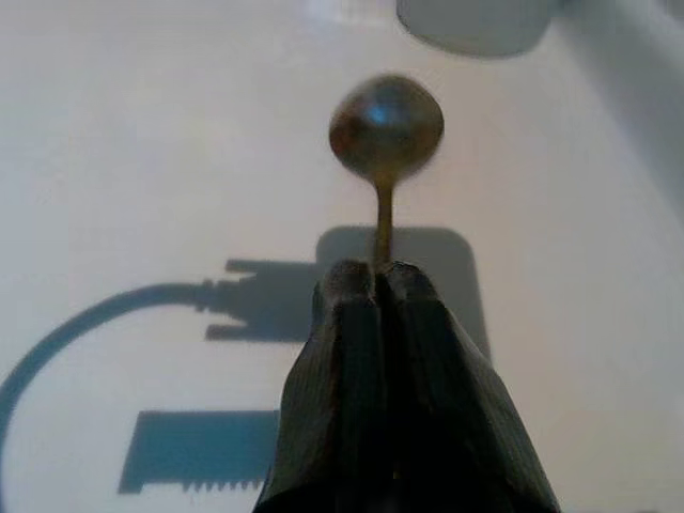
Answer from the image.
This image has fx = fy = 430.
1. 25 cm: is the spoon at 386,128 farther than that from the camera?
No
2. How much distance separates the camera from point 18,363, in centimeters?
The depth is 10.6 cm.
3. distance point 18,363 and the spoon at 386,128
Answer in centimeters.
Roughly 13.1 cm.
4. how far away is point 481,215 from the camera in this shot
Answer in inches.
5.7 in or so.
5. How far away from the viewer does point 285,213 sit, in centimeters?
Somewhere near 14.0 cm.
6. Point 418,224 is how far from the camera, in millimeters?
I'd say 140 mm.
